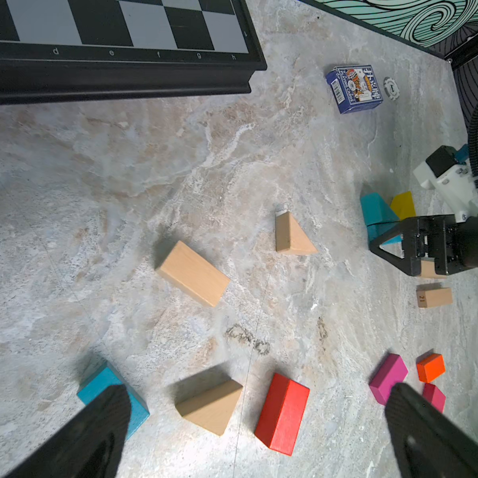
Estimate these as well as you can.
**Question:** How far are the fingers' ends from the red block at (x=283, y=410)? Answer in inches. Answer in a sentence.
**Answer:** From the fingertips, the distance to the red block at (x=283, y=410) comes to 7.5 in.

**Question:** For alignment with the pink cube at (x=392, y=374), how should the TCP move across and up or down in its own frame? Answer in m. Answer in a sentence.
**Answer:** The sideways and vertical offset from the gripper's axis to the pink cube at (x=392, y=374) is 0.180 m right and 0.214 m down.

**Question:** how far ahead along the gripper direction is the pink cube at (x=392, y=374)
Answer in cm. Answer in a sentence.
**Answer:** Ignoring sideways offset, the pink cube at (x=392, y=374) is ahead of the fingertips along the gripper's pointing direction by 17.9 cm.

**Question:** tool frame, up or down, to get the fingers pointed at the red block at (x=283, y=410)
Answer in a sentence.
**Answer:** For pointing at the red block at (x=283, y=410), the required vertical shift in the end effector's frame is down.

